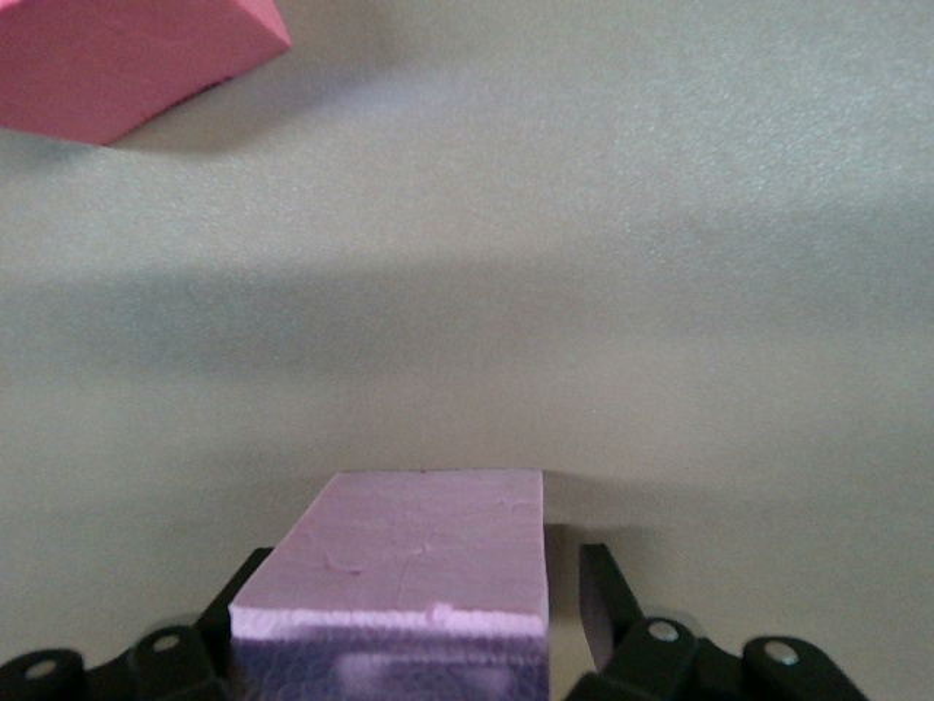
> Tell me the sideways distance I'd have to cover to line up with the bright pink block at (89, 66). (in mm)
66 mm to the left
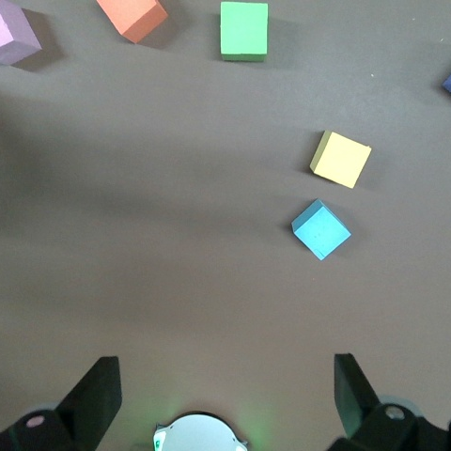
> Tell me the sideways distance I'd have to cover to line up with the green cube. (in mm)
5 mm to the right
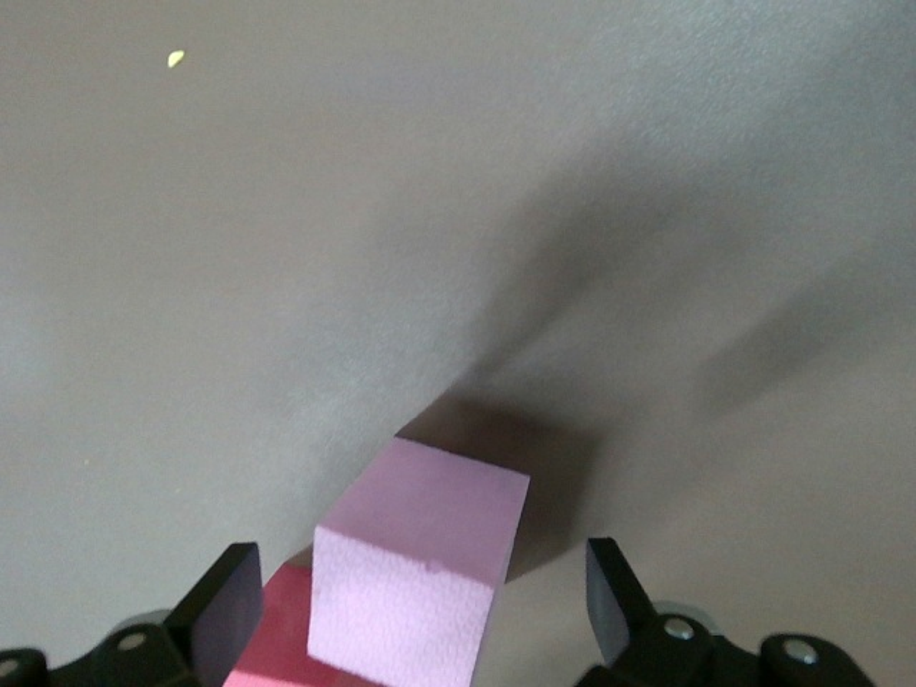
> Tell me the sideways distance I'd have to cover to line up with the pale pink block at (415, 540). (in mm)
4 mm to the left
